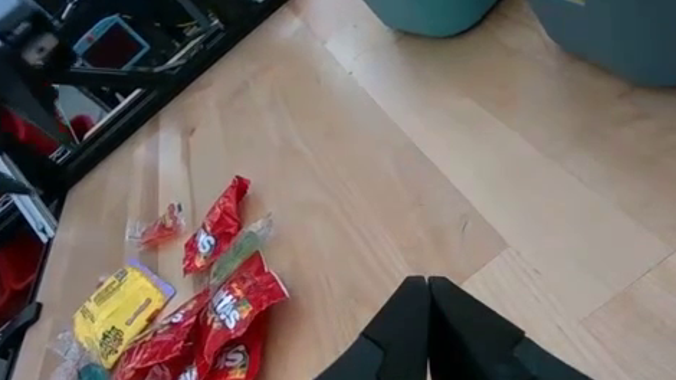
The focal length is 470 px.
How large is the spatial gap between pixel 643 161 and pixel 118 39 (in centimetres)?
290.9

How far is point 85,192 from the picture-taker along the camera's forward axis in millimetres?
684

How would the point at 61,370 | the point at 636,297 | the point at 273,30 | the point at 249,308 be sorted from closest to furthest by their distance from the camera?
the point at 636,297, the point at 249,308, the point at 61,370, the point at 273,30

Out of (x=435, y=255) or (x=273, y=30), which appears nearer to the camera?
(x=435, y=255)

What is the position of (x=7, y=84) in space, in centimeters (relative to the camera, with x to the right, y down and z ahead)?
(-22.8, -7.3, 35.0)

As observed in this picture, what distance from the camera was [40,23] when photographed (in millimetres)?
377

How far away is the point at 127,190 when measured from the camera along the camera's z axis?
0.58 meters

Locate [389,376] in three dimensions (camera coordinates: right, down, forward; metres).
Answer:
(0.007, 0.024, 0.059)

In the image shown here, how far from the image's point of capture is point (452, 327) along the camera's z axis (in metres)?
0.08

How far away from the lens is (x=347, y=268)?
0.28 metres

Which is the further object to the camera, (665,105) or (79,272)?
(79,272)

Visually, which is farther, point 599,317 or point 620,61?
point 620,61

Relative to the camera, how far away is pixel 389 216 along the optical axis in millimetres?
285

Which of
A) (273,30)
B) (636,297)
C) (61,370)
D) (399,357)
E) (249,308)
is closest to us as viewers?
(399,357)

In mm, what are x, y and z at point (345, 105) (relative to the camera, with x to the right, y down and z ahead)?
(8, -71, 400)

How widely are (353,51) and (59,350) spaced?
1.256 feet

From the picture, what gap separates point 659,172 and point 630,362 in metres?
0.09

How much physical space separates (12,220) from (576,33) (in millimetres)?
798

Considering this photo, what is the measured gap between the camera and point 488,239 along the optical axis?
230mm

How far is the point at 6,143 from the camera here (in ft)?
2.22

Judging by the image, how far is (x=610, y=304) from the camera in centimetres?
17.4

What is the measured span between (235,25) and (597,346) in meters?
0.65

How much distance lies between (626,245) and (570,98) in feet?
0.34
